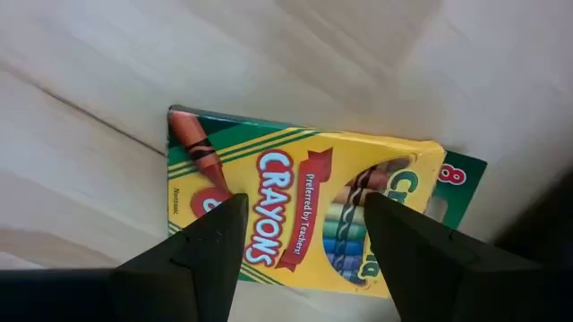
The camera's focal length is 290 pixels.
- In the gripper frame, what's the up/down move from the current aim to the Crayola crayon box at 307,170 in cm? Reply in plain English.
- The gripper-frame vertical offset from the gripper line to the Crayola crayon box at 307,170 comes out to 1.8 cm up.
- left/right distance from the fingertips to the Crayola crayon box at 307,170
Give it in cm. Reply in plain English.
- I need to move sideways to line up with the Crayola crayon box at 307,170, and the move is 0.3 cm to the left.
